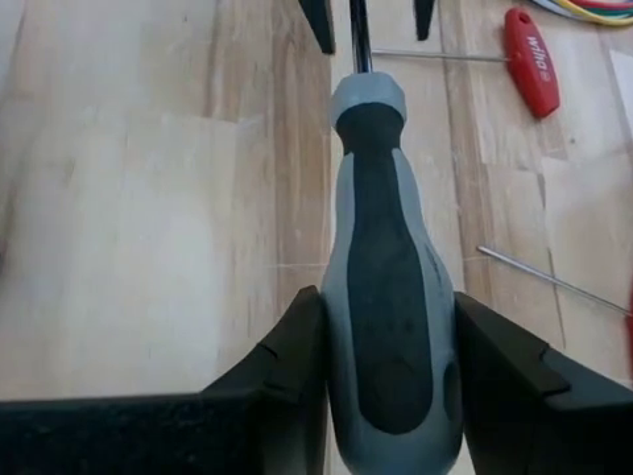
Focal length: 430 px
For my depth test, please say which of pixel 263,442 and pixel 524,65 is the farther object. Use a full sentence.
Seen from the camera, of pixel 263,442 and pixel 524,65 the further one is pixel 524,65.
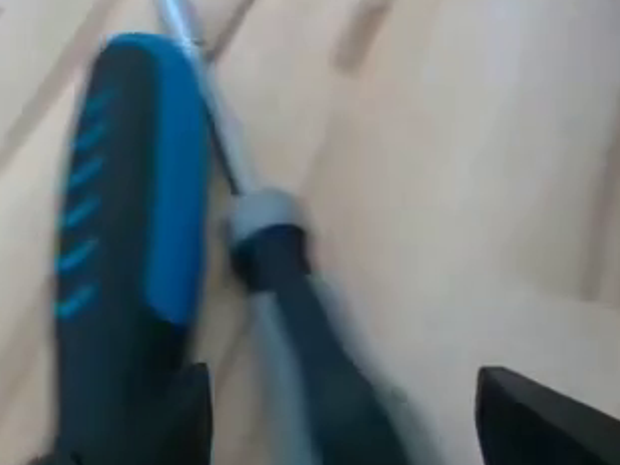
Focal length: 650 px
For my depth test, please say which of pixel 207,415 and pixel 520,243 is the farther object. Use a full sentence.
Seen from the camera, of pixel 207,415 and pixel 520,243 the further one is pixel 520,243.
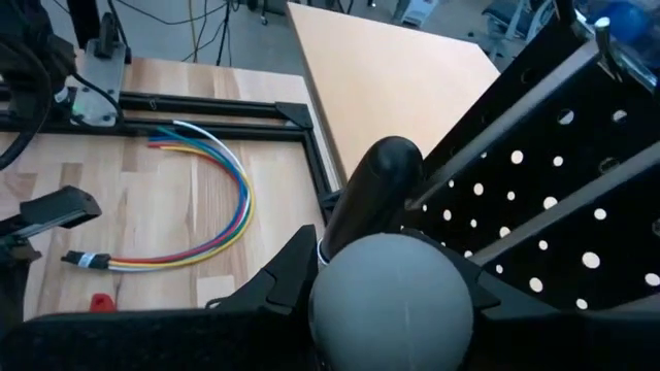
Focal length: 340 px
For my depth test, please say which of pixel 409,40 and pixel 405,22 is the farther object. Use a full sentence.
Seen from the camera, of pixel 409,40 and pixel 405,22 the further one is pixel 405,22.
